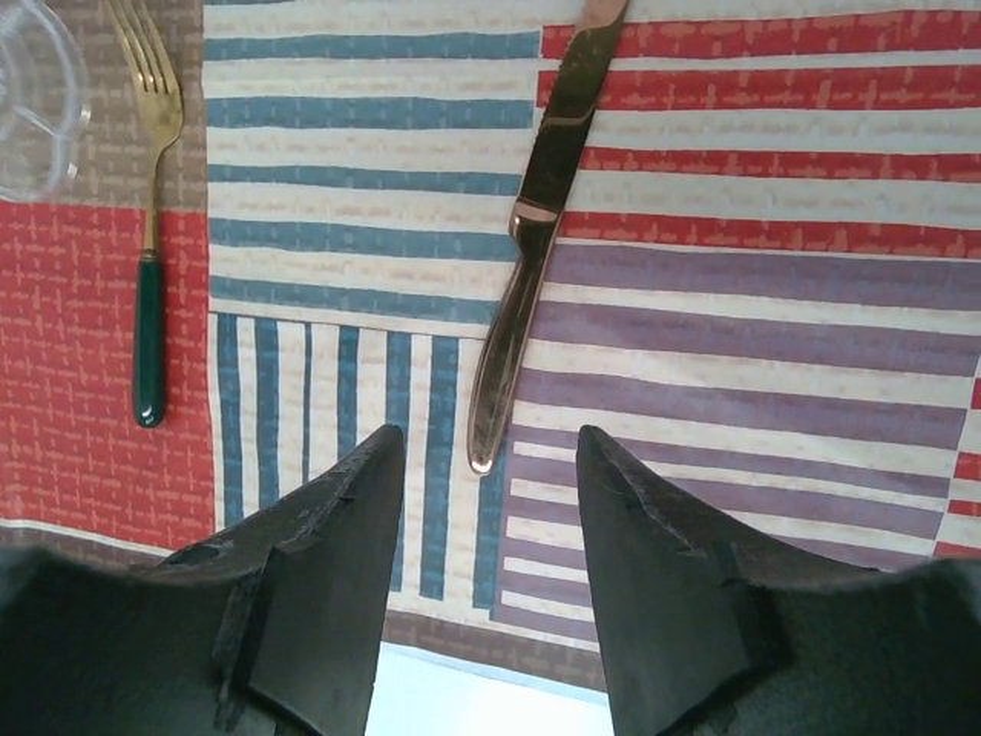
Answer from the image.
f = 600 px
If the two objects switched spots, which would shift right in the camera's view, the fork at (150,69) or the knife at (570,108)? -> the fork
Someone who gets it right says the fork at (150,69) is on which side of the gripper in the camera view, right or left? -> left
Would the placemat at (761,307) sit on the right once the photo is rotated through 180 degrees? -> no
